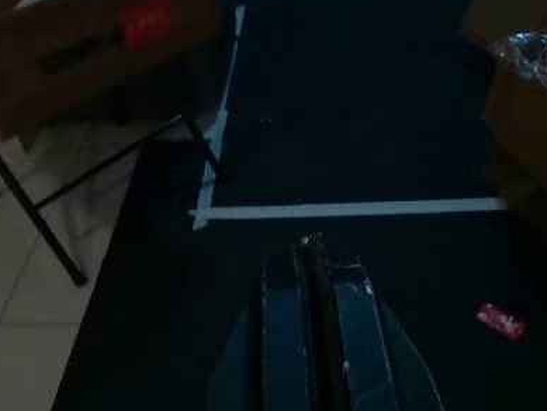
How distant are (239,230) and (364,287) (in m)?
1.13

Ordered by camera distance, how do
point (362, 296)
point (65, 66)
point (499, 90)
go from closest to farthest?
point (362, 296), point (65, 66), point (499, 90)

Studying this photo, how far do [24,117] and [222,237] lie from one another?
0.48 metres

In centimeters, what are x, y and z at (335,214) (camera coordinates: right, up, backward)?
(13.0, -1.9, -122.1)

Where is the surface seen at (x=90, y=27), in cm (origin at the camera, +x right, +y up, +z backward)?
(-28.4, 27.6, -88.1)

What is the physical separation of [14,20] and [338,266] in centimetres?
85.0

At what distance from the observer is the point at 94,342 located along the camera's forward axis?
3.405 feet

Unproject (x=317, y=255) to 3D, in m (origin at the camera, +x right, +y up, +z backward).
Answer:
(0.007, -0.008, -0.091)

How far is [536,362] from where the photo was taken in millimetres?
935

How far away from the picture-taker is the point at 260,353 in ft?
0.25

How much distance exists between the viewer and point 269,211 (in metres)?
1.25

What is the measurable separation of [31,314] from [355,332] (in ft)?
3.82

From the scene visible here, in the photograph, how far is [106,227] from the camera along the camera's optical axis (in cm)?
126.1

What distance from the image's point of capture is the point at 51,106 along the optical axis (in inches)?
35.16

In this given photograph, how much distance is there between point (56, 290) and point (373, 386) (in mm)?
1184

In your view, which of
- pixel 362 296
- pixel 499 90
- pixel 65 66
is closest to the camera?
pixel 362 296

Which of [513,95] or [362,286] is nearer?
[362,286]

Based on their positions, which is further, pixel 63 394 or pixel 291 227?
pixel 291 227

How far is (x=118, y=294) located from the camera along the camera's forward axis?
1.11 meters

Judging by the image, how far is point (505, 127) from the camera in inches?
42.71

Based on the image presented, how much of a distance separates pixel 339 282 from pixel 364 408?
0.02 metres

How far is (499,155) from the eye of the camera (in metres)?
1.18

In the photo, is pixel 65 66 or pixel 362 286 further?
pixel 65 66
